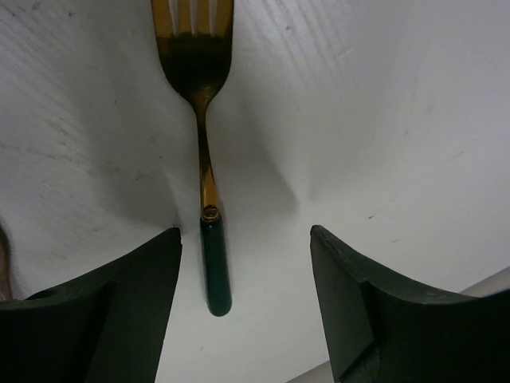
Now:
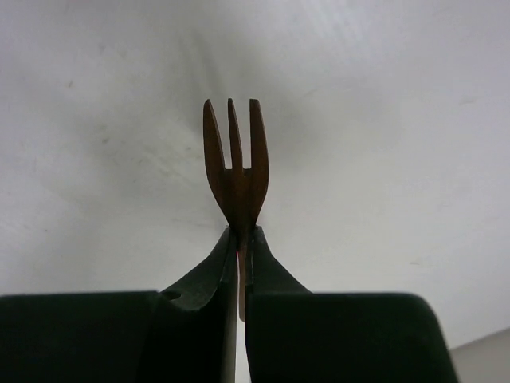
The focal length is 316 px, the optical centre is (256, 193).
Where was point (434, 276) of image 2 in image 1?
[392, 235]
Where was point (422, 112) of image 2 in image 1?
out of view
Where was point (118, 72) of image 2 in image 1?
out of view
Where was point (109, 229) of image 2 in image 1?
out of view
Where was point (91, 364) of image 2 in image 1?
on the gripper
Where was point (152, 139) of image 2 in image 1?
out of view
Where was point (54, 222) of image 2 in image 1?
out of view
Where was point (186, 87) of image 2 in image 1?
out of view
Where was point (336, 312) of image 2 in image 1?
on the gripper
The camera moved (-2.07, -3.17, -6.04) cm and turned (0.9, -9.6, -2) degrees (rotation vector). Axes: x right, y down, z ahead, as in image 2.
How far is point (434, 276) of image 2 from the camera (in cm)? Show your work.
In image 1: (392, 235)
Lens distortion: small
Without the rotation = (392, 235) rotated by (-0.9, 9.6, 2) degrees = (459, 250)
Disparity in y = 250 - 276 = -26 px
Pixels from centre = 250 - 193 = 57 px
Depth = (focal length · move down - pixels from centre · move ahead) / disparity = (316 · (-3.17) - 57 · (-6.04)) / (-26) = (-1001.72 - (-344.28)) / (-26) = -657.44 / (-26) = 25.3 cm
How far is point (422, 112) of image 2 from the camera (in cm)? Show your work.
In image 1: out of view, so can't triangulate
Depth by eye ≈ 15.4 cm
